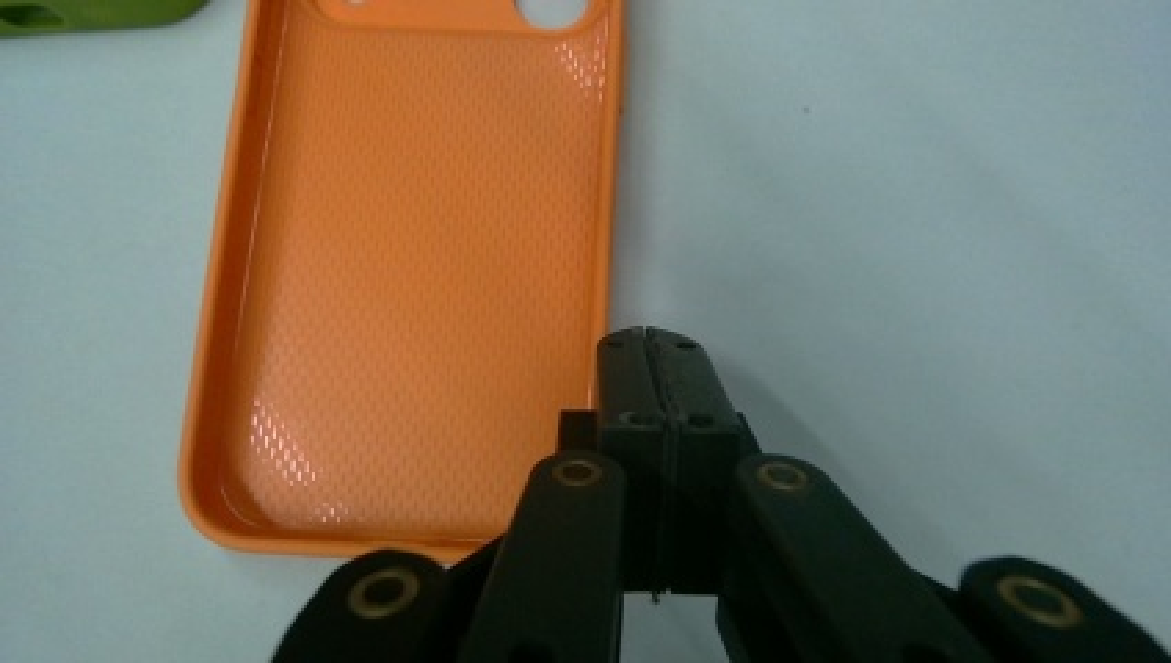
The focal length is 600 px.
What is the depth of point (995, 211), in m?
0.12
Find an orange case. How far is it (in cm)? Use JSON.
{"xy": [404, 319], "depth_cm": 11.9}
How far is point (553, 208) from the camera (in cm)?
12.3
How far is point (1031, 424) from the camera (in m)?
0.12
